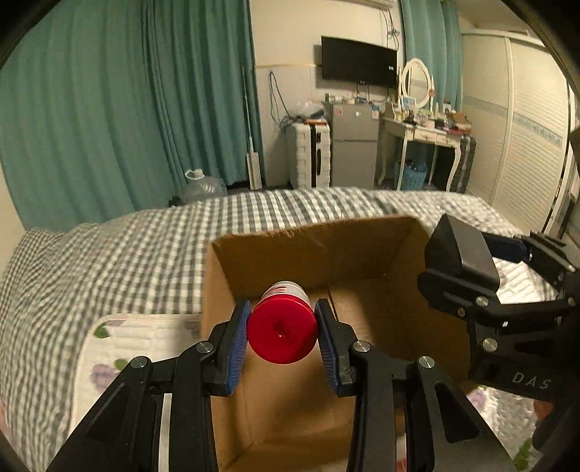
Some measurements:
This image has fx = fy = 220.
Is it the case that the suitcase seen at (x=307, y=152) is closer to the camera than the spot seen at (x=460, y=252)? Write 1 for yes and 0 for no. 0
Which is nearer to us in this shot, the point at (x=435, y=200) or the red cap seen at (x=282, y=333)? the red cap seen at (x=282, y=333)
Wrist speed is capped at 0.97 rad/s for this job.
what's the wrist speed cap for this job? The wrist speed cap is 0.97 rad/s.
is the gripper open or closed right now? It's partly closed, with its fingers around an object with a round red end.
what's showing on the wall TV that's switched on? The TV on the wall isn't on; its screen is dark.
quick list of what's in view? A cardboard box, a round red-ended item in the gripper, a bed with a striped cover, teal curtains, a wall-mounted TV, a suitcase, a small fridge, a dressing table with an oval mirror and a wardrobe.
